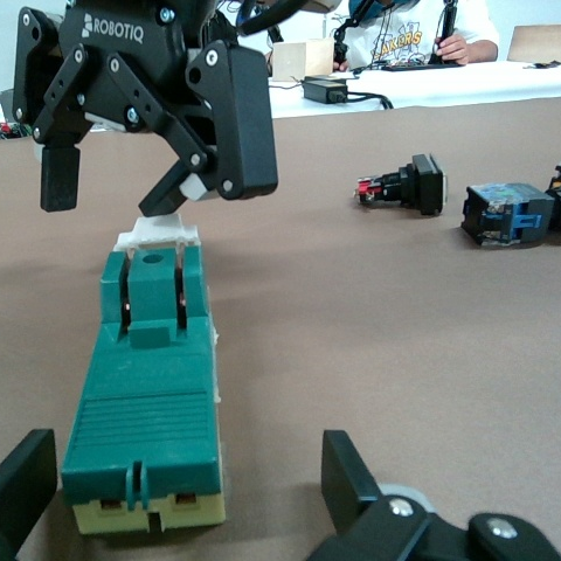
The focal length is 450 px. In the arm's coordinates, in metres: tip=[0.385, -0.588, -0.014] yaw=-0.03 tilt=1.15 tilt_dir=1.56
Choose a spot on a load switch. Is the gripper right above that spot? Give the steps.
Load switch: at (149, 392)
Going straight down, the gripper lands at: (189, 456)
Offset right in the image ≈ -0.010 m
Offset up in the image ≈ -0.005 m, after correcting for the viewing angle (in raw pixels, the point is above the landing spot)
Image right, in the arm's axes = (cos(yaw), sin(yaw)) = (cos(-0.03), sin(-0.03)) = (1.000, -0.030)
Image up, in the arm's axes = (-sin(yaw), cos(yaw)) = (0.030, 1.000)
Move = offset right × image right + offset up × image up = -0.010 × (1.000, -0.030) + (-0.005) × (0.030, 1.000) = (-0.010, -0.005) m
Goal = tip + move = (0.385, -0.588) + (-0.010, -0.005) = (0.375, -0.593) m
Distance to move = √((-0.010)² + (-0.005)²) = 0.011 m
Lined up (within 0.02 m)? 0.011 < 0.02, so yes
